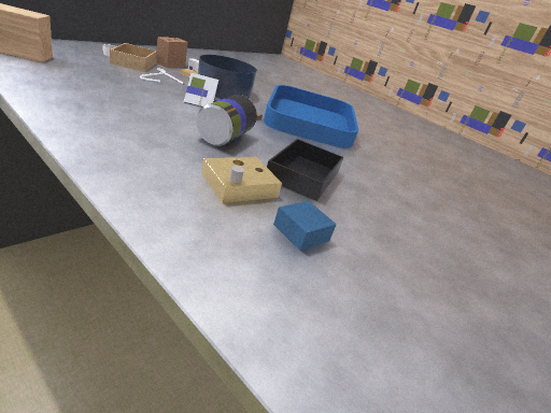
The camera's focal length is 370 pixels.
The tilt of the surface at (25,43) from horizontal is 90°.
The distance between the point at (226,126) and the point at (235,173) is 15.5 cm.
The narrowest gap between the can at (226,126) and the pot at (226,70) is 16.5 cm.
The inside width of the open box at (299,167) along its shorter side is 9.0 cm.
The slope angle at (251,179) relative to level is 0°.
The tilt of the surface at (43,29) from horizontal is 89°.
